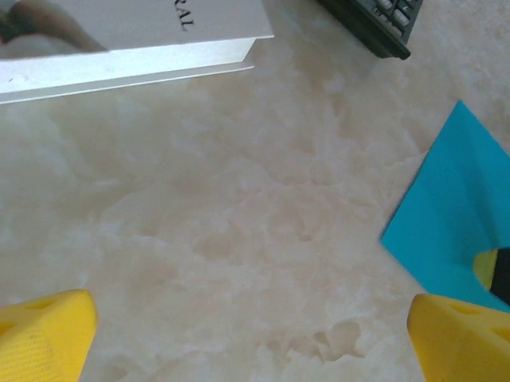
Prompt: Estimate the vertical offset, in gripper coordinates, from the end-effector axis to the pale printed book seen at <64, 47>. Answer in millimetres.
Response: up by 70mm

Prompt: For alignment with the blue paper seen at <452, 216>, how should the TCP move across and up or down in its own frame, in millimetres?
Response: right by 187mm / down by 74mm

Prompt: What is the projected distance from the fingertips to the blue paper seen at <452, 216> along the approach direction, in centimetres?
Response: 18.3cm

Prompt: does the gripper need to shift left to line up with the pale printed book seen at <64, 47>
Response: yes

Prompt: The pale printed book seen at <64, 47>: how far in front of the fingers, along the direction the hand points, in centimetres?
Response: 10.1cm

